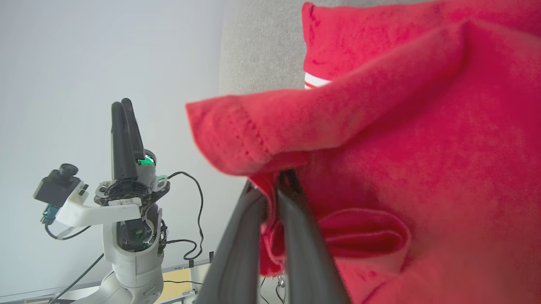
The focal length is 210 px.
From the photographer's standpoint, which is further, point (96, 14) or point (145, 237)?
point (96, 14)

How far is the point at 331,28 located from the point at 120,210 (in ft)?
0.867

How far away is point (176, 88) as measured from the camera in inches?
23.88

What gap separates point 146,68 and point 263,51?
44.8 centimetres

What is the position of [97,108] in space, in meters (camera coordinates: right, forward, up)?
(-0.479, 0.561, 0.113)

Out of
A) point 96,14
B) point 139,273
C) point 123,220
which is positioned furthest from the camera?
point 96,14

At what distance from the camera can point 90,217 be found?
21.0cm

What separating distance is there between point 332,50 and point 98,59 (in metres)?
0.638

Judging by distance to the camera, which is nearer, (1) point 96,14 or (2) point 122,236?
(2) point 122,236

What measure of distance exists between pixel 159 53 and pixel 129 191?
482mm

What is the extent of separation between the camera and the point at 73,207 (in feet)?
0.704

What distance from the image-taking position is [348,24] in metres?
0.138

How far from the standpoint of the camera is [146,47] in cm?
55.0

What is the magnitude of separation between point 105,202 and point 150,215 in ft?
0.171

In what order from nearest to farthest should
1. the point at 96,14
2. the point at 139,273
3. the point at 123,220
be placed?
the point at 123,220 < the point at 139,273 < the point at 96,14

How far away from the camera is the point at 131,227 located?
0.797 feet

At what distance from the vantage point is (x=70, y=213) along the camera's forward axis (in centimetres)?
21.4

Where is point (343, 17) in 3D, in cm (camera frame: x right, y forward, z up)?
(5.0, 14.0, 9.0)

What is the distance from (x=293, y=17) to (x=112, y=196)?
0.283 metres

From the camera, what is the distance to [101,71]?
21.06 inches

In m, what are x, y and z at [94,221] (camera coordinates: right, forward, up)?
(-0.185, 0.211, -0.077)

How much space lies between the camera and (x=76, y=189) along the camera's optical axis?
0.234 m
